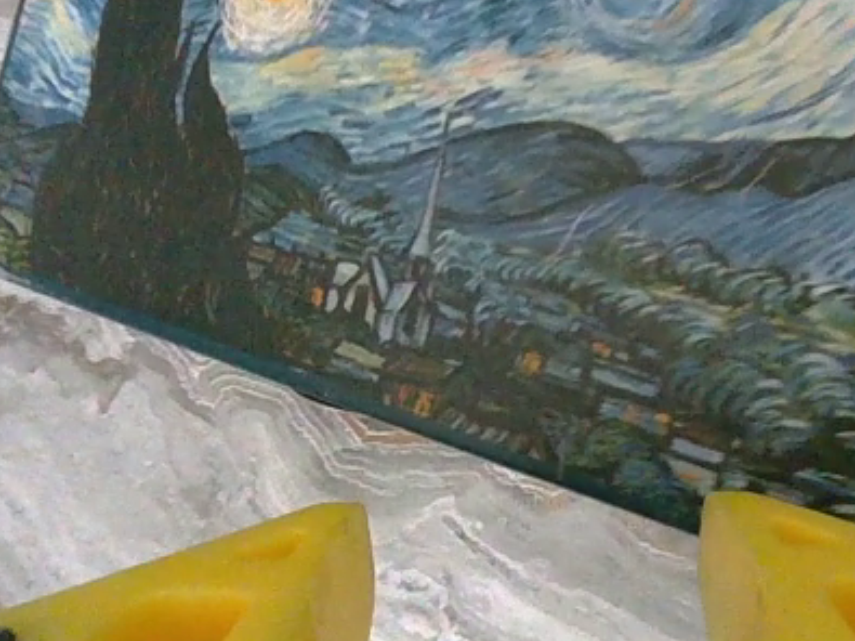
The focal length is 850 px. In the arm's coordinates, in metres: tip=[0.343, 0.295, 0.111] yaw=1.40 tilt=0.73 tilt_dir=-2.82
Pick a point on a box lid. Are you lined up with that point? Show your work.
Box lid: at (568, 44)
Where the gripper would land if it went straight down: (590, 514)
Error right in the image ~ -0.001 m
Error up in the image ~ 0.064 m
Image right, in the arm's axes = (cos(yaw), sin(yaw)) = (cos(1.40), sin(1.40)) = (0.170, 0.985)
Image up, in the arm's axes = (-sin(yaw), cos(yaw)) = (-0.985, 0.170)
Move = error right * image right + error up * image up = -0.001 * (0.170, 0.985) + 0.064 * (-0.985, 0.170) = (-0.063, 0.010) m
New position = tip + move = (0.343, 0.295) + (-0.063, 0.010) = (0.280, 0.305) m
Distance to move = sqrt((-0.063)**2 + 0.010**2) = 0.064 m
Lined up (within 0.02 m)? 0.064 >= 0.02, so no
